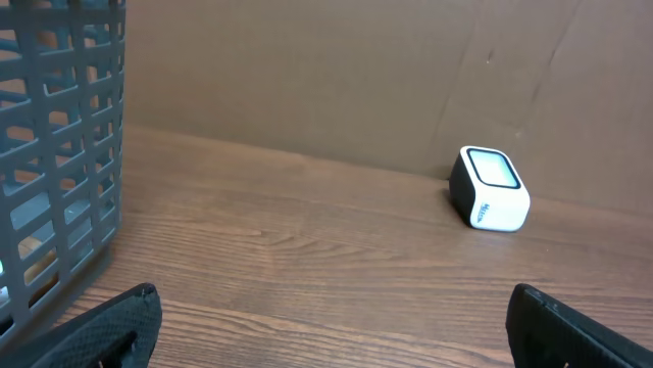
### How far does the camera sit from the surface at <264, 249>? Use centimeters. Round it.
38 cm.

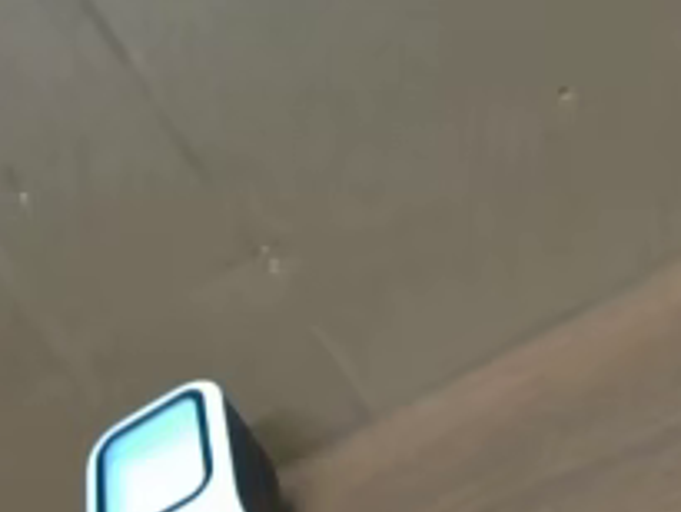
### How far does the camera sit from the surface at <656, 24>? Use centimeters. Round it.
57 cm.

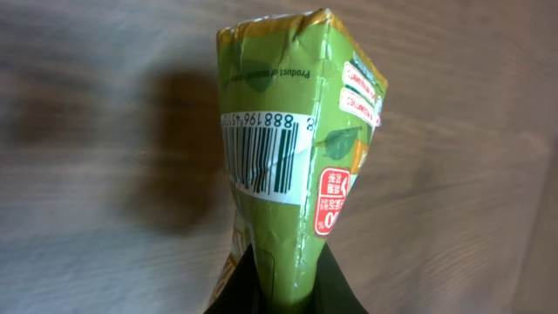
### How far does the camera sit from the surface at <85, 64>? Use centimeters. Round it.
12 cm.

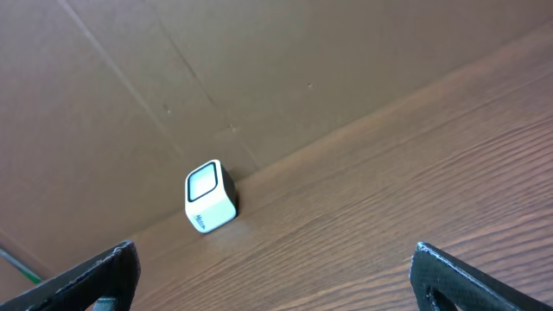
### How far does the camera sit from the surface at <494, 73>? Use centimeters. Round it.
48 cm.

